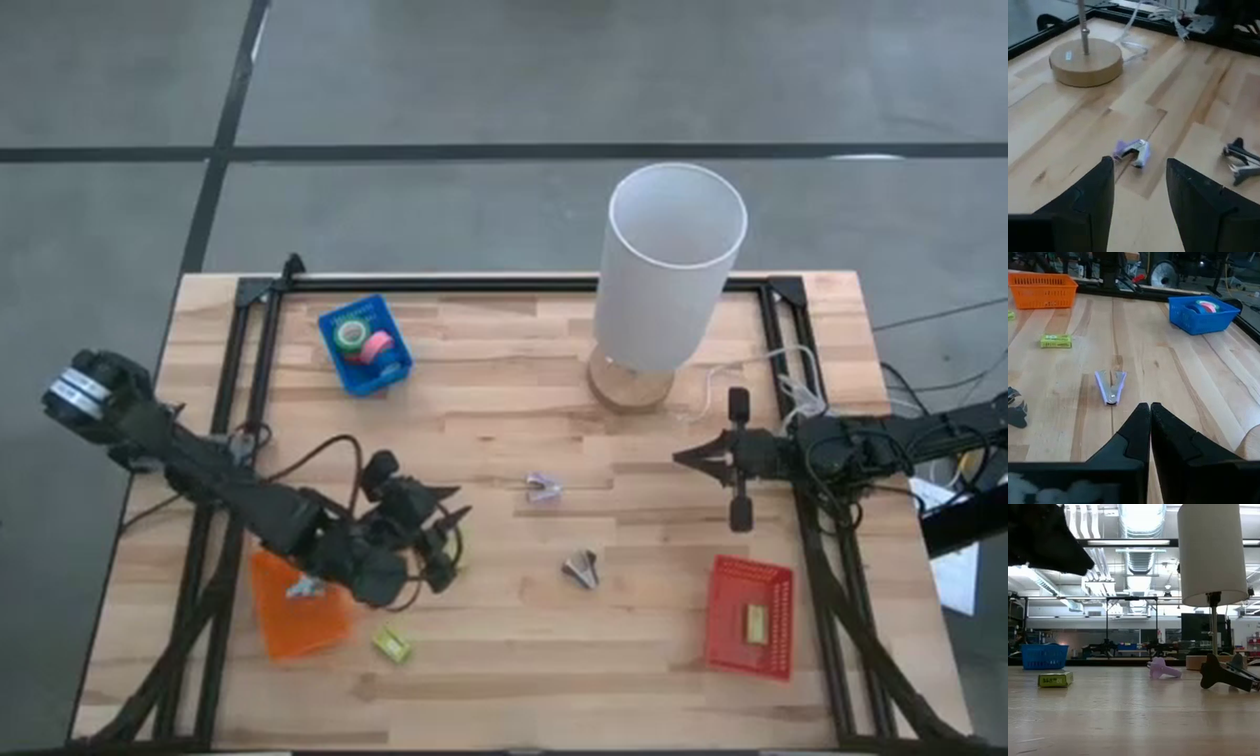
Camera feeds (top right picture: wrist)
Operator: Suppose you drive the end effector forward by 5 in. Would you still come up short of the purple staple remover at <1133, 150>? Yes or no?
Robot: yes
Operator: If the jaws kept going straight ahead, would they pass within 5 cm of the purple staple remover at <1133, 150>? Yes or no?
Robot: no
